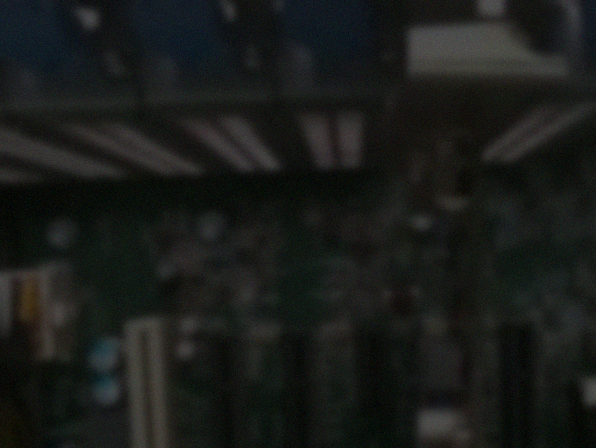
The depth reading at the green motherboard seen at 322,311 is 0.234 m.
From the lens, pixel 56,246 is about 0.239 m away.
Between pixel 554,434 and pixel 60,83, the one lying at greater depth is pixel 554,434.
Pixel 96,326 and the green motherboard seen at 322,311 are 0.063 m apart.
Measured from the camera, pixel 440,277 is 0.232 m away.
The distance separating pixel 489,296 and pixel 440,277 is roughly 0.015 m.
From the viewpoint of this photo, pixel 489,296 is 0.231 m away.
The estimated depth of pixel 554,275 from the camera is 0.230 m.
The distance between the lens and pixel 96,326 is 0.238 m.
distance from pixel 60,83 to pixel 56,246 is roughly 0.116 m
